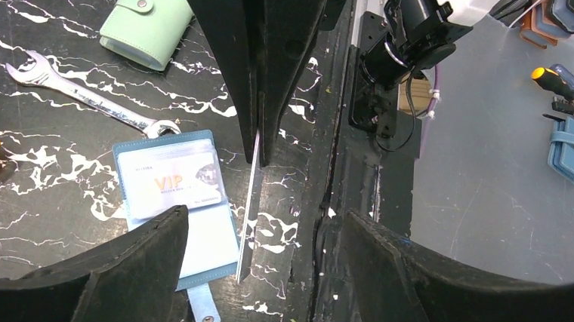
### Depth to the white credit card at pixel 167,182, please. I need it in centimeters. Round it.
33

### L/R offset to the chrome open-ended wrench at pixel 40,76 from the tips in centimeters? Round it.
23 left

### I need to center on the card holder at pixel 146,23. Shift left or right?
left

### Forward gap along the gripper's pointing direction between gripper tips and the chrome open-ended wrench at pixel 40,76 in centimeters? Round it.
21

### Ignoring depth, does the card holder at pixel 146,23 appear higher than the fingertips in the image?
yes

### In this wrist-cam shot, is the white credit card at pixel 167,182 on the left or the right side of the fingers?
left

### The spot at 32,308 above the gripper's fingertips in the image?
no

